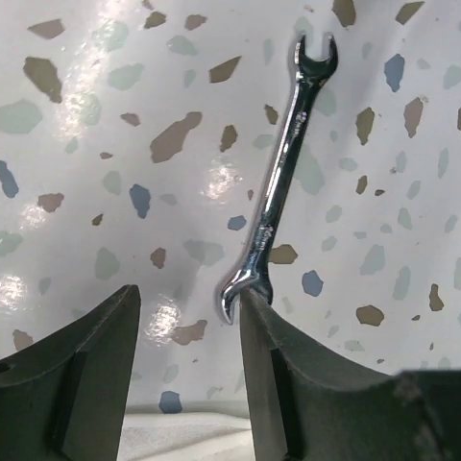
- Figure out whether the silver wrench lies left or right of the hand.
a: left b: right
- b
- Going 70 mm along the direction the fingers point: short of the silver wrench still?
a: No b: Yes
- b
